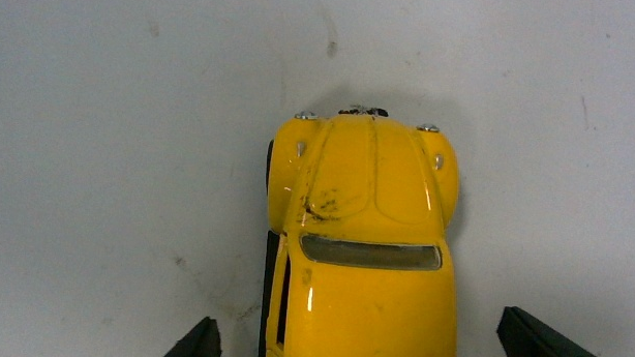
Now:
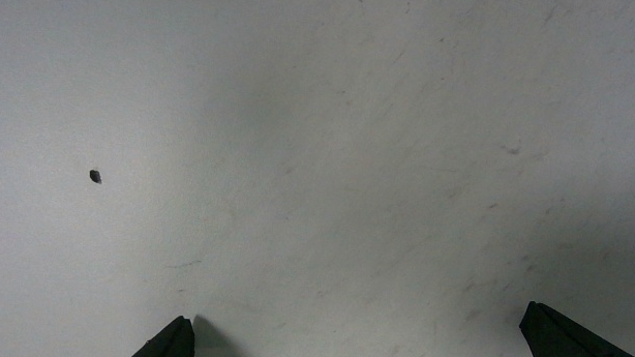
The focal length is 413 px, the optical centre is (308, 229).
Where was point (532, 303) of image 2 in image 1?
on the gripper
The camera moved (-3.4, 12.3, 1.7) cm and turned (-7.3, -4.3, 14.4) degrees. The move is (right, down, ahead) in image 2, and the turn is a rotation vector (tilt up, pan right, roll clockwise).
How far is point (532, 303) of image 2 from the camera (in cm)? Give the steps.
Same point in image 1: it moves with the camera, so can't triangulate
Depth by eye ≈ 9.7 cm
